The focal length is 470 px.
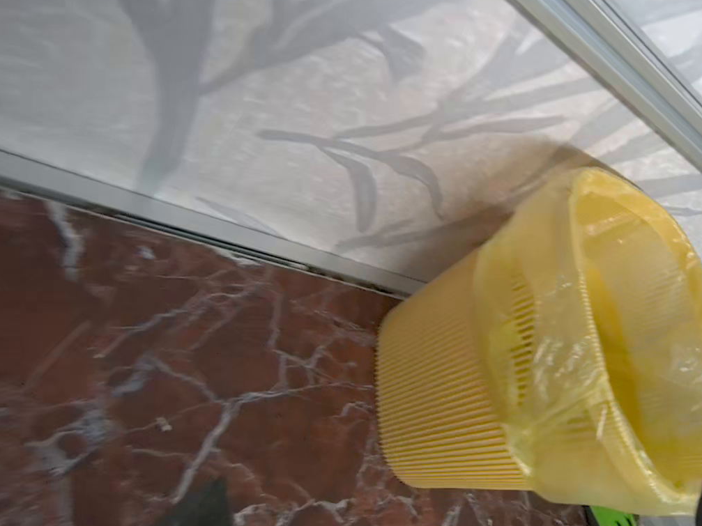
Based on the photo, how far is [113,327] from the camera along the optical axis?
45.3 cm

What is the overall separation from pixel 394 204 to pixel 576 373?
276 mm

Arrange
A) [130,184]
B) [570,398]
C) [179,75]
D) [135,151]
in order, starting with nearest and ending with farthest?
[570,398], [179,75], [135,151], [130,184]

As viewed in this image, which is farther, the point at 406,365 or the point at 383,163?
the point at 406,365

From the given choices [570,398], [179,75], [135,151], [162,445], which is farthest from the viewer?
[135,151]

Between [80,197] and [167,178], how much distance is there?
0.222 ft

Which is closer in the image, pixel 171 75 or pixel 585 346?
pixel 585 346

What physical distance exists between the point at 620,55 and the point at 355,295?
0.38m

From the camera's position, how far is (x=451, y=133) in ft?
1.34

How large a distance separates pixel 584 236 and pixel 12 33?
49.0 cm

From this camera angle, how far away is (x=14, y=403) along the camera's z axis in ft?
1.34

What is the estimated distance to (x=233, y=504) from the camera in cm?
44.6

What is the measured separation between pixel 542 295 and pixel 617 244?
9.00 inches

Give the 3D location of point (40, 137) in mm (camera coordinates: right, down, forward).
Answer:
(-247, -100, 461)

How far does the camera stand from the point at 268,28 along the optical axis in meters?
0.34

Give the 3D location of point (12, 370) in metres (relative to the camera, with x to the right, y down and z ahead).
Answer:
(-0.234, 0.071, 0.414)

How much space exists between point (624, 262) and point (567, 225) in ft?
0.72

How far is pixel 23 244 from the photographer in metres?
0.45

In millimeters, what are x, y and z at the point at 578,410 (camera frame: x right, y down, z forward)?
(147, 90, 281)

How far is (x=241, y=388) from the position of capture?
48.1cm

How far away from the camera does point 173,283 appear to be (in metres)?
0.49

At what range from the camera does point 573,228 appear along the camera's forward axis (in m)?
0.31
